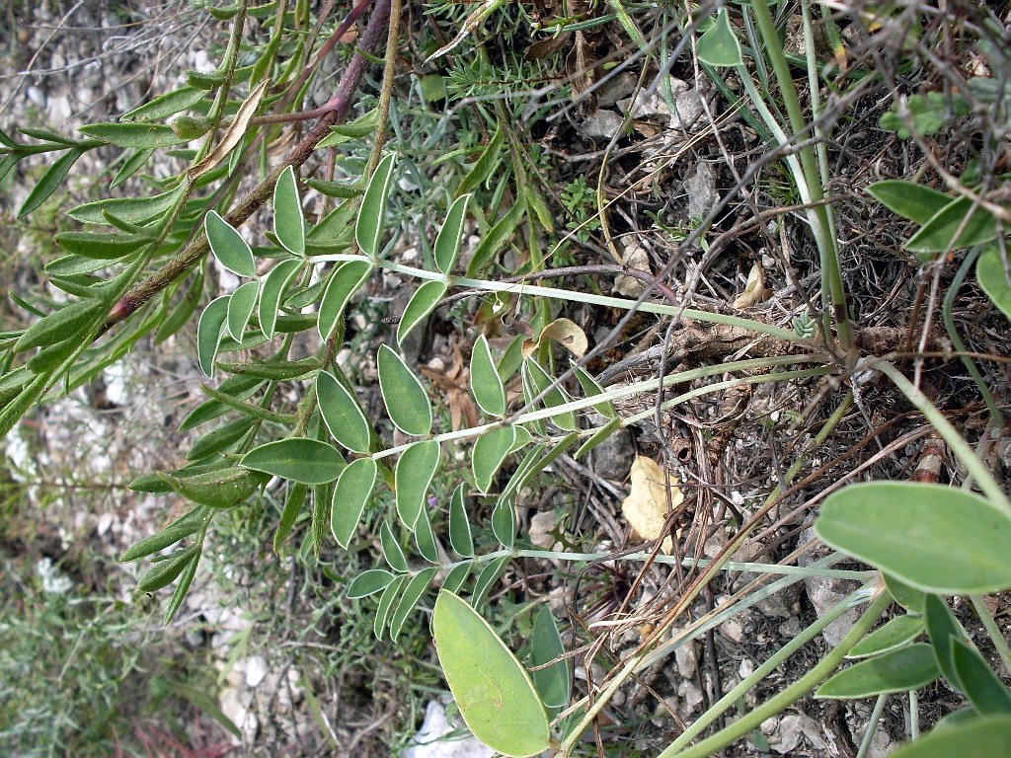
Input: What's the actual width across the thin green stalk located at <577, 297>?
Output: 0.2 cm.
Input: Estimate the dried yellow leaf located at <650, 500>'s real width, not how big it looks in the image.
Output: 1.5 cm.
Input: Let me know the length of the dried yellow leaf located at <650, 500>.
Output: 2.4 cm.
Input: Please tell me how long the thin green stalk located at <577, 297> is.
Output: 10.2 cm.
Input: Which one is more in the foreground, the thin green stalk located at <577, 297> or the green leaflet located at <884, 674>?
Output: The green leaflet.
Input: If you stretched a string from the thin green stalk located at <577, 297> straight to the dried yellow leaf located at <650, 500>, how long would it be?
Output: 6.5 cm.
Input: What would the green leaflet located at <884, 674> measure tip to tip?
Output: 2.0 cm.
